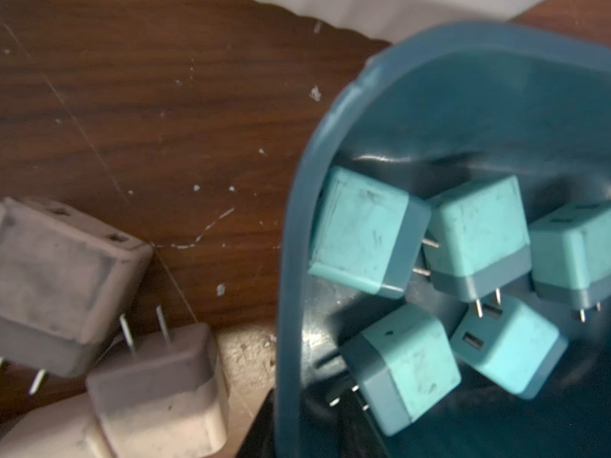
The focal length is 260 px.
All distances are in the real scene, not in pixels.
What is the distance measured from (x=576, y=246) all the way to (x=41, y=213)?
210 mm

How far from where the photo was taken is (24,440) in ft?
0.277

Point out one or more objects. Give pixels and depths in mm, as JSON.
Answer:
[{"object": "dark teal plastic tub", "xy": [497, 100], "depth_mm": 77}]

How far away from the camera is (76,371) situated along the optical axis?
0.082 metres

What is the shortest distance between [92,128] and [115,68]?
22 millimetres

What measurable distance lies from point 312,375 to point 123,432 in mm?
75

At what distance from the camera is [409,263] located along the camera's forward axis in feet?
0.329

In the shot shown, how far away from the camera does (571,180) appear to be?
13.8 centimetres

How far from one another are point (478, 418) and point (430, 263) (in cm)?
9.2

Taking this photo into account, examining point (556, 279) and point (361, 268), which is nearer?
point (361, 268)

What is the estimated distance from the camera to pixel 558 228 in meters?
0.123

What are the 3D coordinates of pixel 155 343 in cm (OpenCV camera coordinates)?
(-5.8, 4.2, 9.8)

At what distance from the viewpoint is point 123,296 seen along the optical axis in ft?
0.282

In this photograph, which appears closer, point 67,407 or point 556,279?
point 67,407

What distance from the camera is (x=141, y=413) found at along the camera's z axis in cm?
8.8

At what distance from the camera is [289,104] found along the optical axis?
112 millimetres

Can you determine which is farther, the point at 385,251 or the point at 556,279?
the point at 556,279

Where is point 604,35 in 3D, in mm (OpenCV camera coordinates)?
(175, -106, 155)
